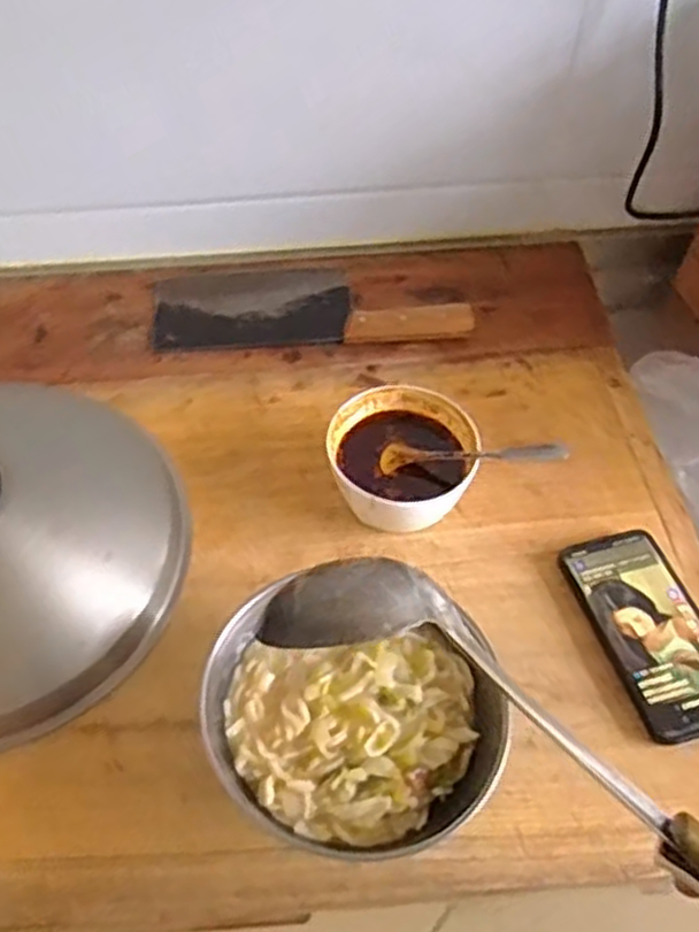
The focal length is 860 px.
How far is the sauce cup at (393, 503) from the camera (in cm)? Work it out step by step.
Endpoints: (325, 449), (481, 449)
Real size ~ 12.3 cm
Size in the image = 481 - 325 = 156 px
Depth = focal length * real size / size in the image = 860 * 12.3 / 156 = 67.8 cm
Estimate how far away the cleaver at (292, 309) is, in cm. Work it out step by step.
Endpoints: (150, 325), (475, 311)
Real size ~ 30.6 cm
Size in the image = sqrt((475 - 150)**2 + (325 - 311)**2) = 325 px
Depth = focal length * real size / size in the image = 860 * 30.6 / 325 = 81.0 cm
